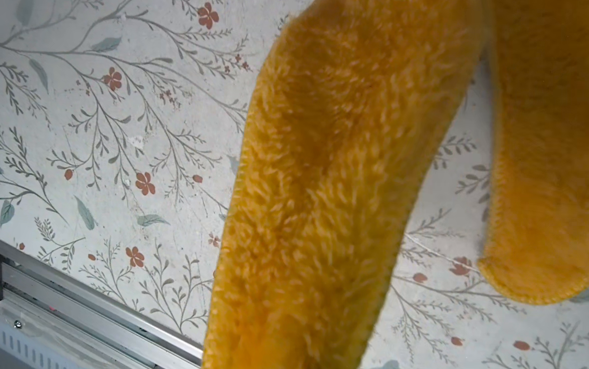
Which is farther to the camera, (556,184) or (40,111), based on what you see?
(40,111)

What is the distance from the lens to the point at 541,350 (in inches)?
7.95

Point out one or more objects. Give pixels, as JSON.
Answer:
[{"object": "insole", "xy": [334, 162]}]

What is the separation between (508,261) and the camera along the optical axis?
190mm

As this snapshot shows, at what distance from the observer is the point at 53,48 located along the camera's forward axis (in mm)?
268

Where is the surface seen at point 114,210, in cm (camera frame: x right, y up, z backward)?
(-15.1, -2.1, -28.0)

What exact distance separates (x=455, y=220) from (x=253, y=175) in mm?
154

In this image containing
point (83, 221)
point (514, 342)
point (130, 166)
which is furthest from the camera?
point (83, 221)

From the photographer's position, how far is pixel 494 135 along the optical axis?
0.637 ft

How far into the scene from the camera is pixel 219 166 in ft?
0.801

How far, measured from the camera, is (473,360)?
0.704 feet

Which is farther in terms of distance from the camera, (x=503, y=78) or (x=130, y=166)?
(x=130, y=166)

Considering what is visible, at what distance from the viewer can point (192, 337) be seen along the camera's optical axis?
0.281 meters

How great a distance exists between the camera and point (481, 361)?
21.3cm

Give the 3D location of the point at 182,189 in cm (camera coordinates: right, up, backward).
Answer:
(-8.5, -0.4, -25.7)

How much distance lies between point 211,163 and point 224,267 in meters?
0.159

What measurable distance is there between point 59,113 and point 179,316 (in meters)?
0.183

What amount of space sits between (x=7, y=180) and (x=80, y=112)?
0.115 meters
